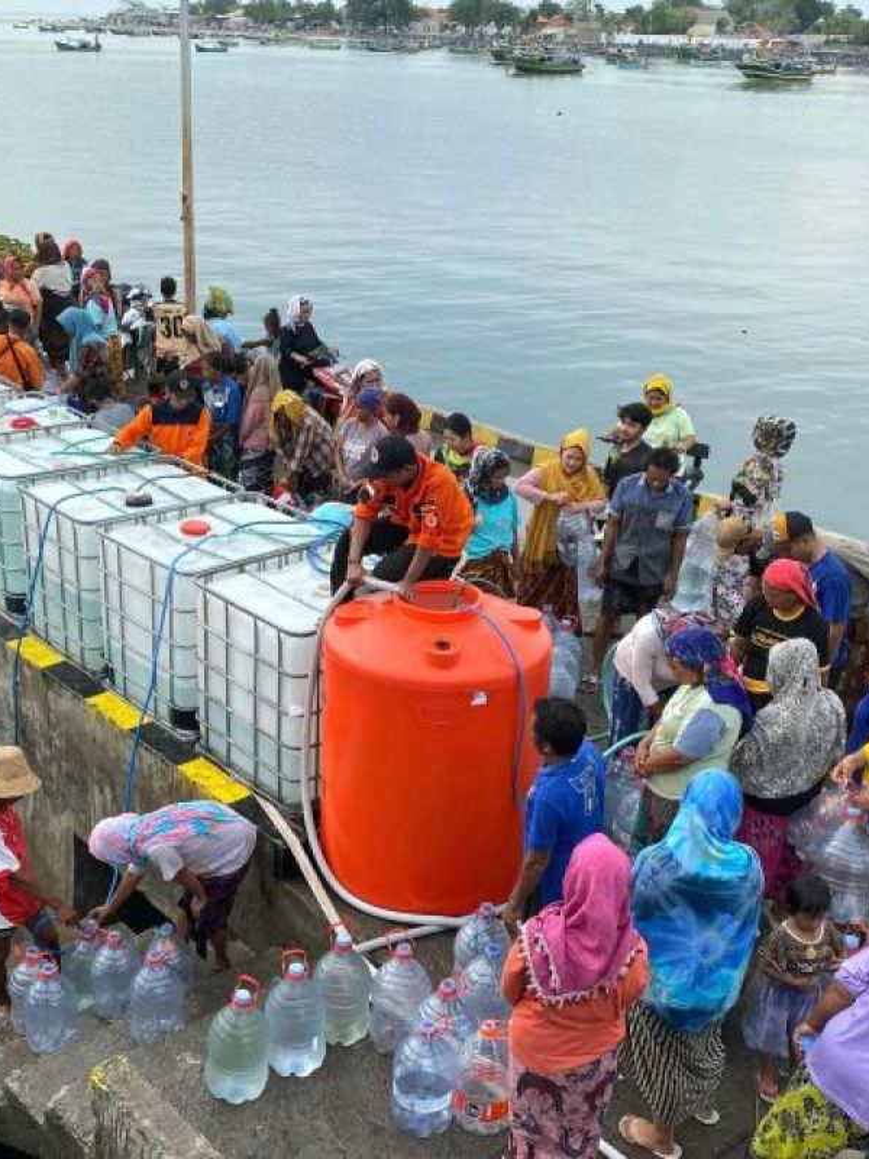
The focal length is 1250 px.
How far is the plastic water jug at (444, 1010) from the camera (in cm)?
504.7
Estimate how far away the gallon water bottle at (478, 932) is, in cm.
560.2
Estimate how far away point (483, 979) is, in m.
5.31
